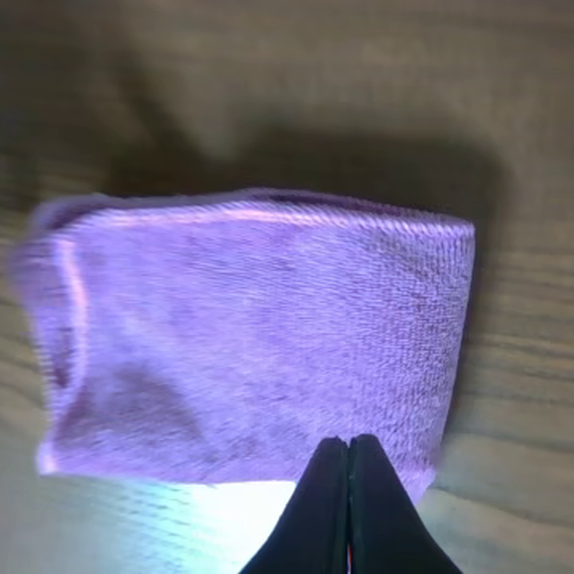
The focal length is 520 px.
Can you estimate how wide the purple cloth actually is (centimeters)? Leave out the unit.
10.3

Tell me the distance from the camera to the purple cloth. [centimeters] Leave out the unit.
17.8

Tell me how long the purple cloth is, end to end. [centimeters] Leave out the unit.
15.3

